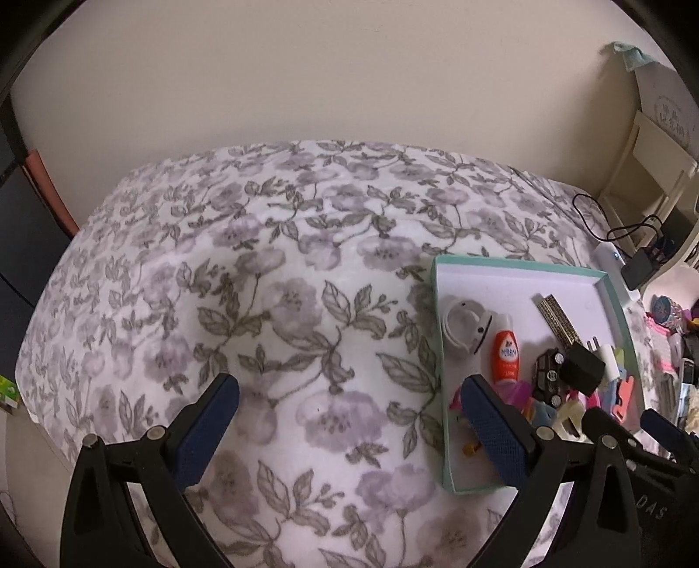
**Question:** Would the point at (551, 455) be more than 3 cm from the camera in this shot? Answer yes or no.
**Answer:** yes

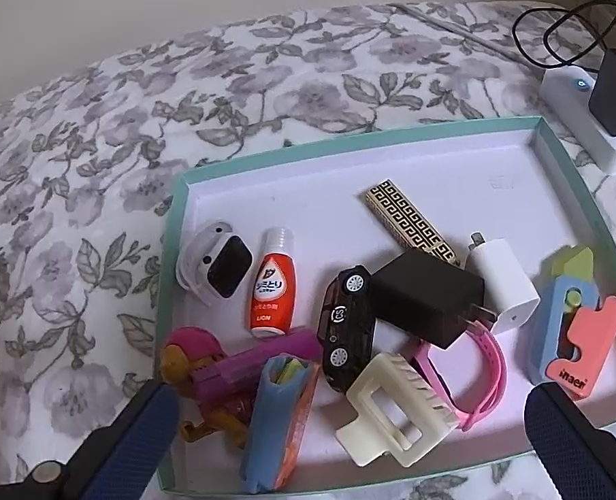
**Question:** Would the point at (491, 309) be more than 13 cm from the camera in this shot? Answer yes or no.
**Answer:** yes

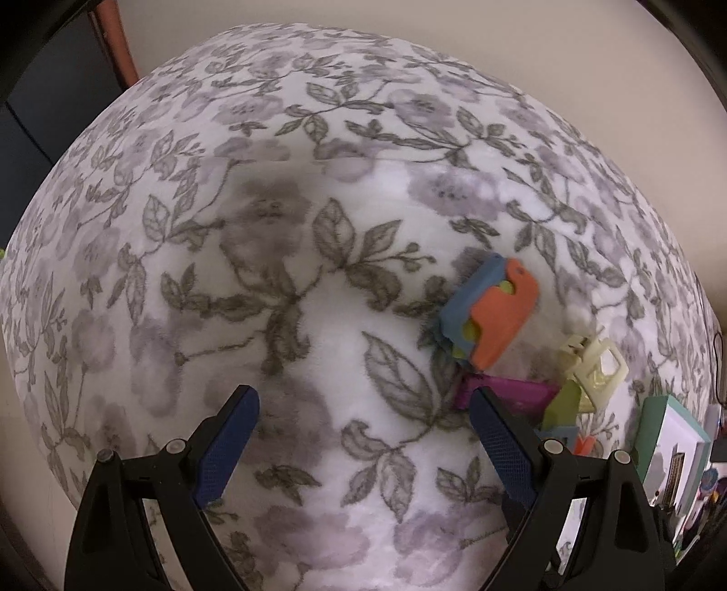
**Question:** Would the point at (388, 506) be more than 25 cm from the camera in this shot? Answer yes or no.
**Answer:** no

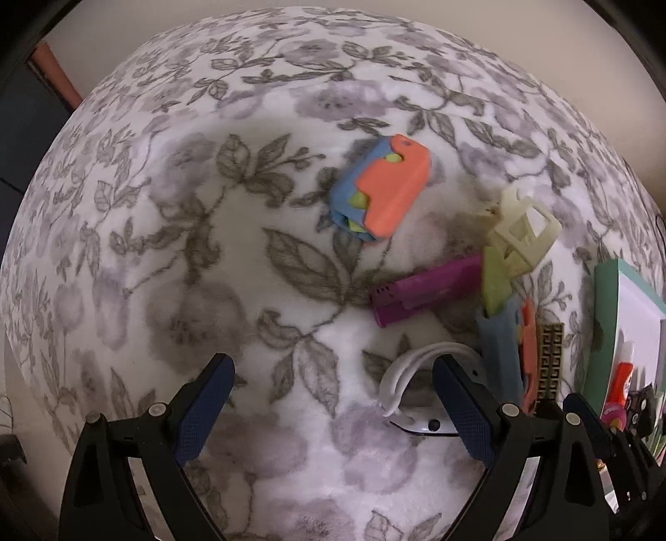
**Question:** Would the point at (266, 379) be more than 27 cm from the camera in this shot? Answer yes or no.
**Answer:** no

